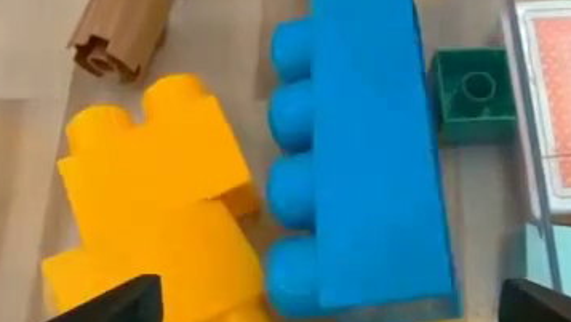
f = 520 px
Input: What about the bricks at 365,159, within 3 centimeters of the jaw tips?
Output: no
